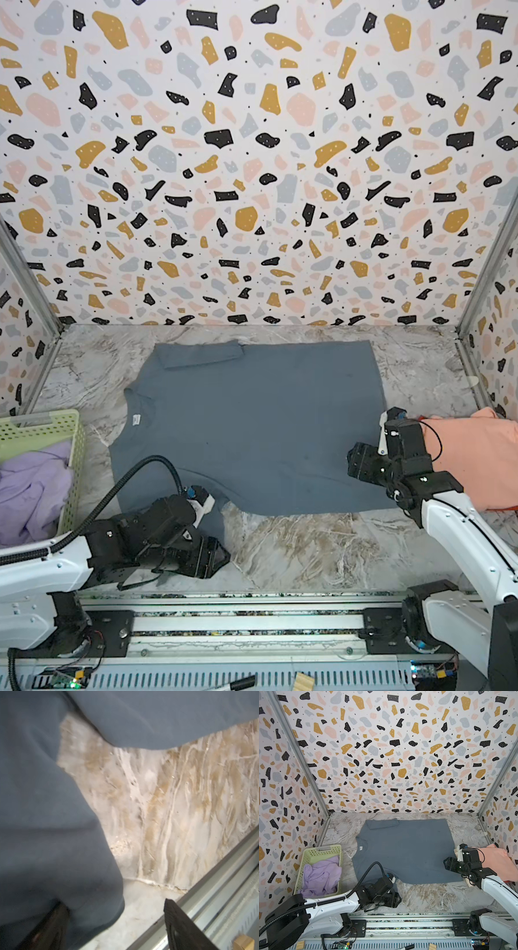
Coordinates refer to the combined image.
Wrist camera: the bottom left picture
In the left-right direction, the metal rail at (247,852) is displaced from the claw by 206 mm right.
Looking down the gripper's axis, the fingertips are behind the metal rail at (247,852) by 120 mm.
